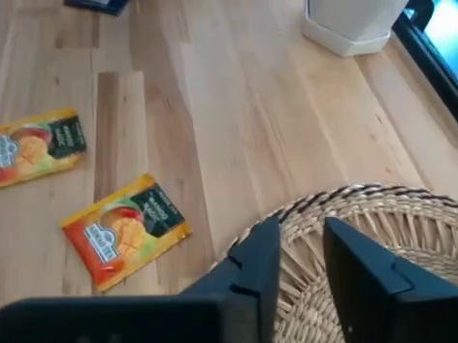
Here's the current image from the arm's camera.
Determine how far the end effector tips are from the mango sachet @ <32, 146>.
Around 275mm.
